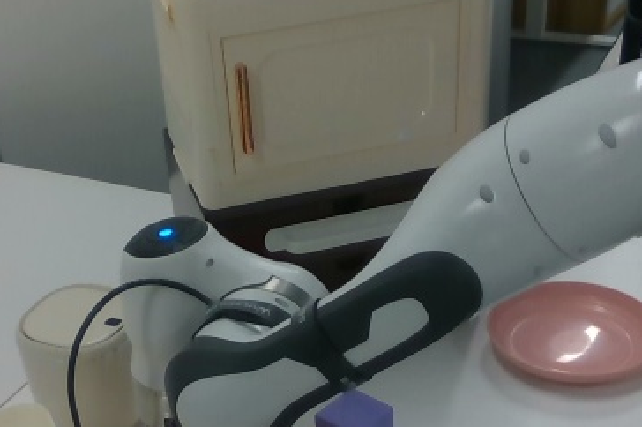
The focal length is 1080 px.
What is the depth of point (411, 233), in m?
0.708
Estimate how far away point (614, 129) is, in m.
0.644
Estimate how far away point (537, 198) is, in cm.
67.2
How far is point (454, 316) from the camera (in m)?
0.701
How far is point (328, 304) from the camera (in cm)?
72.8
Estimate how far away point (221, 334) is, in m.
0.791
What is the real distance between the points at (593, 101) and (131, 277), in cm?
37.5
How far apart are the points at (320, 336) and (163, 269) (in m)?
0.165
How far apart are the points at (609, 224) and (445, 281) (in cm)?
10.6
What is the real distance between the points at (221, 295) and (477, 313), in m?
0.226
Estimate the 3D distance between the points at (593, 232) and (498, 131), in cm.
9.0
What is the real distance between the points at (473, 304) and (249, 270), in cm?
20.7
